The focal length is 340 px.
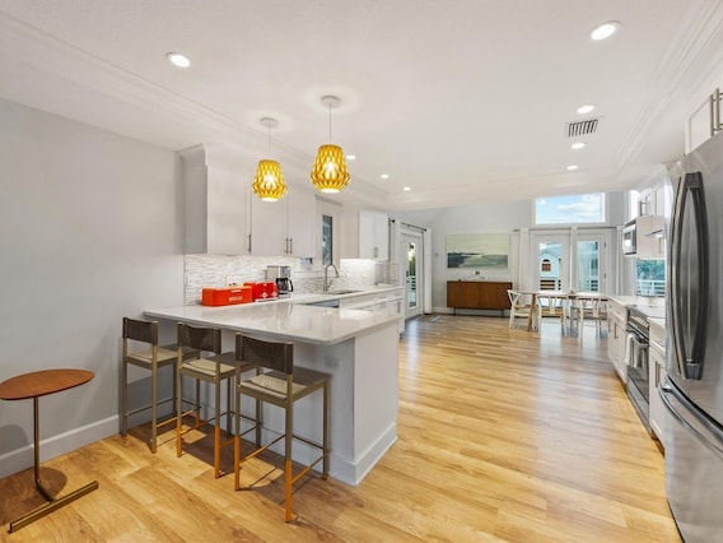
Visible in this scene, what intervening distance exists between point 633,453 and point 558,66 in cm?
262

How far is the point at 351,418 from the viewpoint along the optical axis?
204 centimetres

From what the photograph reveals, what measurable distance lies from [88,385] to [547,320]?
28.3 feet

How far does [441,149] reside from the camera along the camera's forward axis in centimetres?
364

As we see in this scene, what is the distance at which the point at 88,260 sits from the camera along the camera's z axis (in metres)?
2.49

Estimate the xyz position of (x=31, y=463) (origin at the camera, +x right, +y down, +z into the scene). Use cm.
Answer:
(-209, 121, 220)

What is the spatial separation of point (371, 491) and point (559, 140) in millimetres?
3449

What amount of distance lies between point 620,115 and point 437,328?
16.5ft

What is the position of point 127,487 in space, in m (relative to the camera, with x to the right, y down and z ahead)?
(-1.34, 1.24, 1.99)

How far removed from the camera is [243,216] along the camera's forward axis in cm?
340

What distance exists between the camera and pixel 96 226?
252cm

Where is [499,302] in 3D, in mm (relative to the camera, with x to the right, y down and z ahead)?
(3486, 785, 8608)

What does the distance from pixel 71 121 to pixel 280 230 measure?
6.31 feet

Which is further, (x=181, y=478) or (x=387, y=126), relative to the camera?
(x=387, y=126)

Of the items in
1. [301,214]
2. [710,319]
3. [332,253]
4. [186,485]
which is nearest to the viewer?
[710,319]

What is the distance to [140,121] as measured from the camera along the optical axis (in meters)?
2.50

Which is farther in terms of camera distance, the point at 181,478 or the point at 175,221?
the point at 175,221

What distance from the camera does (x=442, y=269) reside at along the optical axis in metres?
9.59

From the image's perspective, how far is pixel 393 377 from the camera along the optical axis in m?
2.51

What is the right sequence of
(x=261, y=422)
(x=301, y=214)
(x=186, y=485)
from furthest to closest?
1. (x=301, y=214)
2. (x=261, y=422)
3. (x=186, y=485)

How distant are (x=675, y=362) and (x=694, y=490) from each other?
0.53m

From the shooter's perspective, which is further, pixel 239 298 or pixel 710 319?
pixel 239 298

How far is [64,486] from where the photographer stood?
2.01 metres
